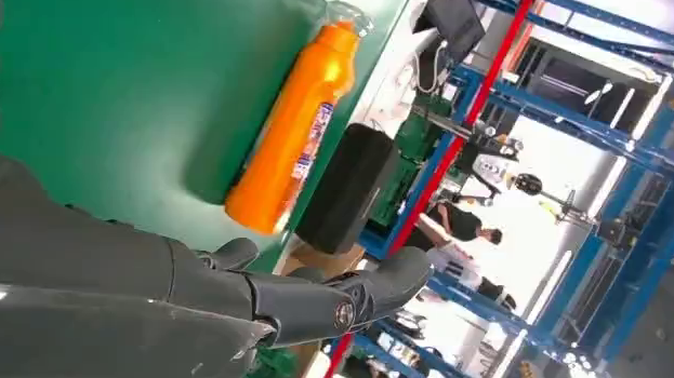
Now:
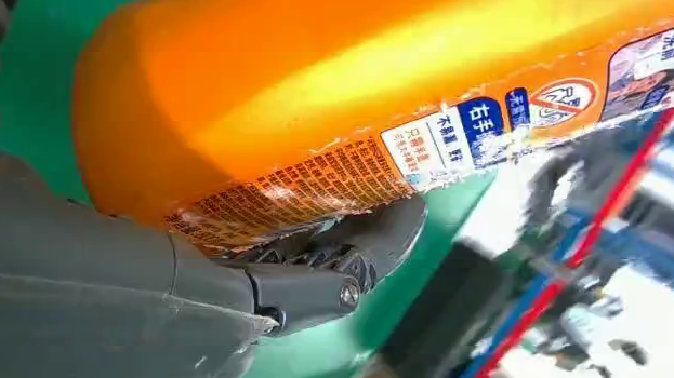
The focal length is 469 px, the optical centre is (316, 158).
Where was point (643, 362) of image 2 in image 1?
[536, 189]
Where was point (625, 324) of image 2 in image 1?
[522, 161]
